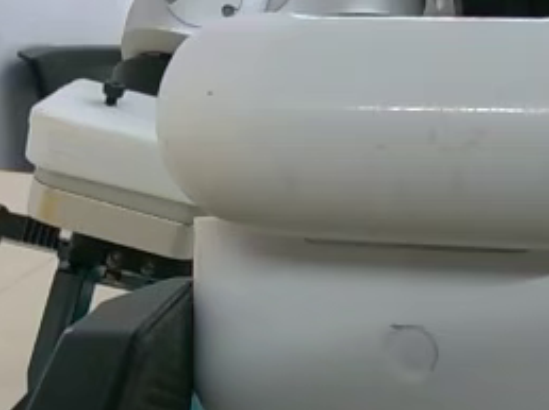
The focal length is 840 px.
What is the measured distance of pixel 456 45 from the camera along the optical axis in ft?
0.27

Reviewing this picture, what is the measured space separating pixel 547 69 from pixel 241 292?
0.04m

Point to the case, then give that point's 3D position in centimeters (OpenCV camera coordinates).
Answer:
(430, 296), at (1.6, 0.9, 8.5)

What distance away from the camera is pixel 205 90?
8.5 centimetres

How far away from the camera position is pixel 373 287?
86 millimetres

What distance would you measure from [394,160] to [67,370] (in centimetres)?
3.5

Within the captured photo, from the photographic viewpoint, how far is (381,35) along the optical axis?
0.274 ft

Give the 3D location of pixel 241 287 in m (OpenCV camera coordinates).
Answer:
(-0.003, 0.009, 0.090)

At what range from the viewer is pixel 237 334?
0.09 meters

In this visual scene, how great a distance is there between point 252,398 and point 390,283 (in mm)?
20

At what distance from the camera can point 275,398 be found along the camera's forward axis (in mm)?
90

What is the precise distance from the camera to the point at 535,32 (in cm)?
8.1

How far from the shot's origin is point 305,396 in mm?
89

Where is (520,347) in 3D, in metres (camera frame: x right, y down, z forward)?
(0.025, 0.014, 0.082)
